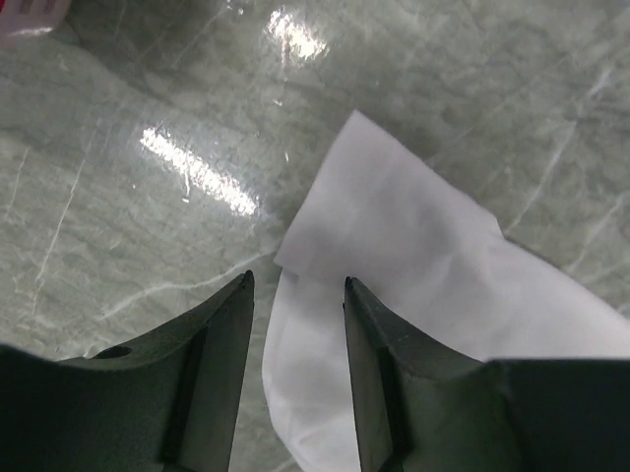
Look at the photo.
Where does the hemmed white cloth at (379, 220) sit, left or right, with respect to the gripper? right
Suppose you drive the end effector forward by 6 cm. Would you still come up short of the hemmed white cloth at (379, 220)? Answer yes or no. no
